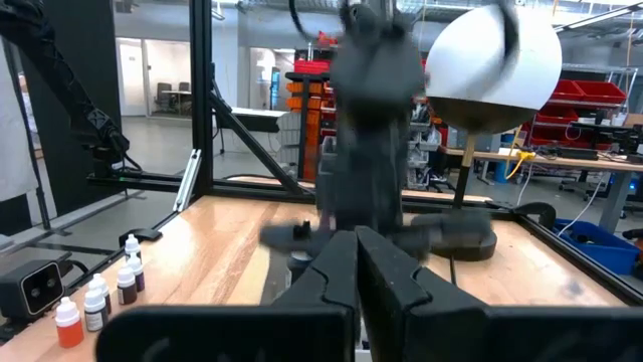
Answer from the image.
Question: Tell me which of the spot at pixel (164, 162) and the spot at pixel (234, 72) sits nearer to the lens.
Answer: spot at pixel (164, 162)

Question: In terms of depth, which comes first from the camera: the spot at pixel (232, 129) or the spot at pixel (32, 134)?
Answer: spot at pixel (232, 129)

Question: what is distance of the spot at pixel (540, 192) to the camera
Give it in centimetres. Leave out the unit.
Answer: 360

